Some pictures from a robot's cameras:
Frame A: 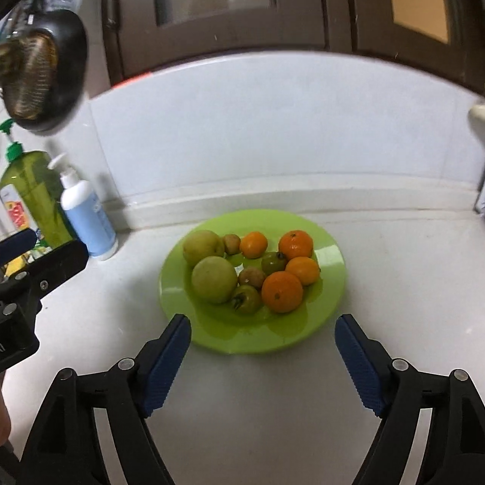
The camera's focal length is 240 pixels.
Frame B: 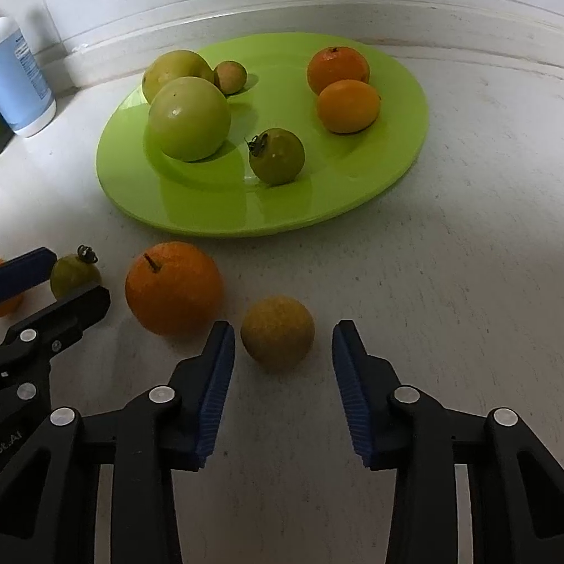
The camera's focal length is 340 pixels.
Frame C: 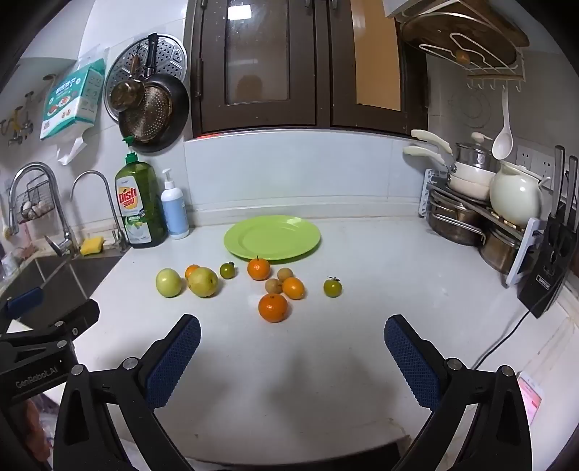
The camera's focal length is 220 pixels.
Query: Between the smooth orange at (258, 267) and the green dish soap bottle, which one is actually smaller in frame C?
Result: smooth orange
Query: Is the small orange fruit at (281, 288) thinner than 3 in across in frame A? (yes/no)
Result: Yes.
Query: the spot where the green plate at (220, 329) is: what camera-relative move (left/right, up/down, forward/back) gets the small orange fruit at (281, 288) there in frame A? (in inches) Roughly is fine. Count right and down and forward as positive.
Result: (-2, +2, +0)
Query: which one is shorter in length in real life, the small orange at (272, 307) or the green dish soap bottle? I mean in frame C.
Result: small orange
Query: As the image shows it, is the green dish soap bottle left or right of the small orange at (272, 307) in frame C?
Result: left
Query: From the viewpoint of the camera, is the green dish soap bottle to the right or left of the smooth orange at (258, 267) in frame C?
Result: left
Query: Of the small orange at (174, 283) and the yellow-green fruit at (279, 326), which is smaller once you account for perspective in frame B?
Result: yellow-green fruit
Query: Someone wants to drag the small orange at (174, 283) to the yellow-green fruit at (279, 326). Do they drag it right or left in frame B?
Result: right
